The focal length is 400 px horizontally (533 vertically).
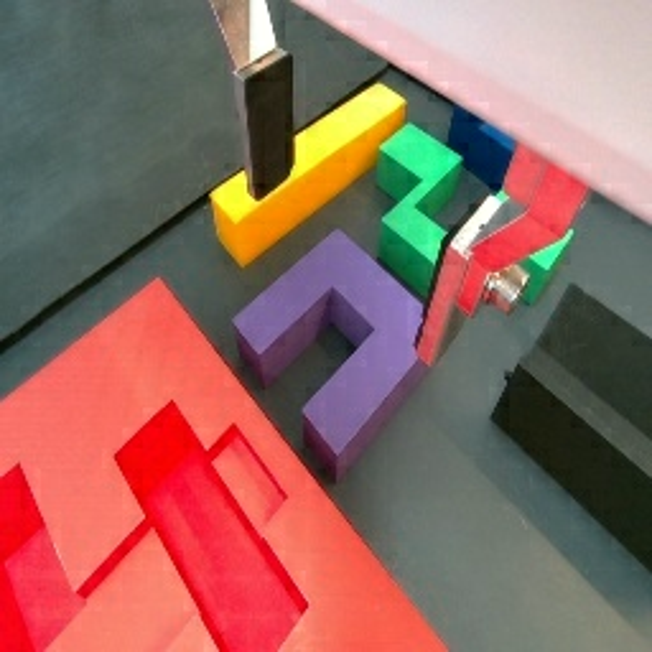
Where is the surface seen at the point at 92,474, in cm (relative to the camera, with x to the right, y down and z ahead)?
(-10.8, 5.2, 18.9)

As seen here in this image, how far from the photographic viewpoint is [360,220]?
35.4cm

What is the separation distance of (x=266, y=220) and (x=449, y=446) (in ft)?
0.615

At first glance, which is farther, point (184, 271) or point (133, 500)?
point (184, 271)

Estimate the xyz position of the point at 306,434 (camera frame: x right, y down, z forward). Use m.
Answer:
(-0.007, 0.048, 0.244)

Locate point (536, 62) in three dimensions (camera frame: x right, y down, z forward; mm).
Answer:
(32, -29, 58)

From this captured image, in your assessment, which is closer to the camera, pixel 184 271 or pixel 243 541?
pixel 243 541

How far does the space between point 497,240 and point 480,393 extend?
7.49 inches

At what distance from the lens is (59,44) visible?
0.299m

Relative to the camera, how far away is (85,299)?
313mm

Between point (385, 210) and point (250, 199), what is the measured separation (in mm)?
124

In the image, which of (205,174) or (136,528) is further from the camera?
(205,174)

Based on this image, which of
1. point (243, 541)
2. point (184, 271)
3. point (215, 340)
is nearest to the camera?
point (243, 541)

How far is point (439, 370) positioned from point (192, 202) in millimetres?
236

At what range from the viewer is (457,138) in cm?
38.3

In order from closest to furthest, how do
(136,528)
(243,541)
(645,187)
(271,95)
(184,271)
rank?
(645,187), (271,95), (136,528), (243,541), (184,271)

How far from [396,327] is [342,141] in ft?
0.501

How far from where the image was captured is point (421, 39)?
69 mm

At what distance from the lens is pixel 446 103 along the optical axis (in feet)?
1.467

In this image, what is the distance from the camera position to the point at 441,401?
10.56 inches

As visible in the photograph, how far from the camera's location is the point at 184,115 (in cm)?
34.8

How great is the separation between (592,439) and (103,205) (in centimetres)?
35.5

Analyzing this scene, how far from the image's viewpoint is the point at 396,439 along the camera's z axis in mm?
255
